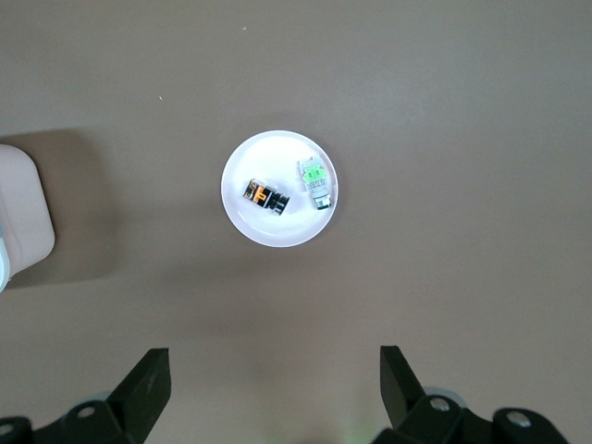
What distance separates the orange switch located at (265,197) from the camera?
54.8 centimeters
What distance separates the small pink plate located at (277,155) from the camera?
56.8 centimeters
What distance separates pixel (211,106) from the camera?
55.9 centimeters
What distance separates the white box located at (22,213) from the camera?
52.7 centimeters
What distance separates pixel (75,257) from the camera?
61.9 centimeters
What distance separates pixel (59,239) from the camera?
61.3 centimeters
